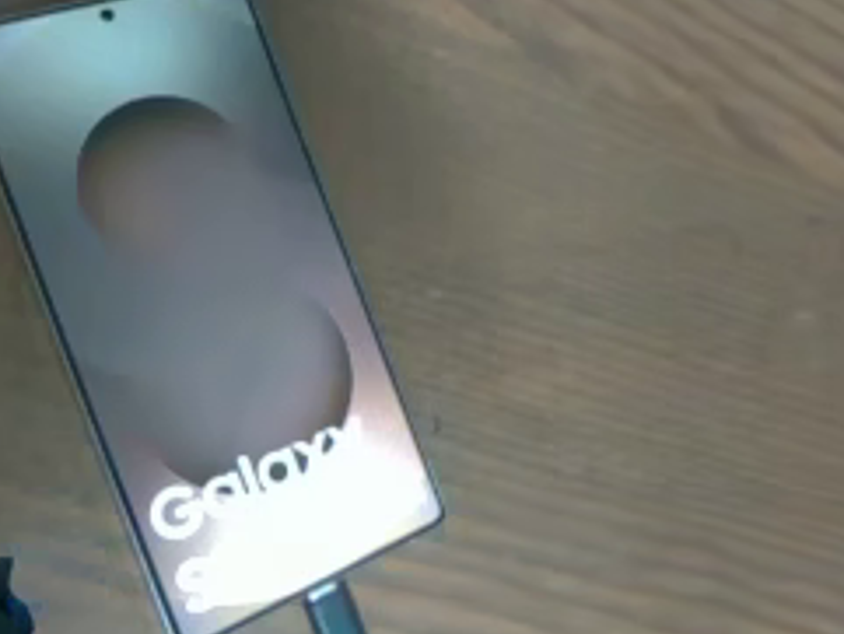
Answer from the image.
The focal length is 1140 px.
If a crop mistakenly cut the phone out of the photo, which half was removed, left or right? Return JSON.
Answer:
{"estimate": "left"}
If a crop mistakenly cut the phone out of the photo, which half was kept, right or left? Return JSON.
Answer:
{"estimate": "right"}
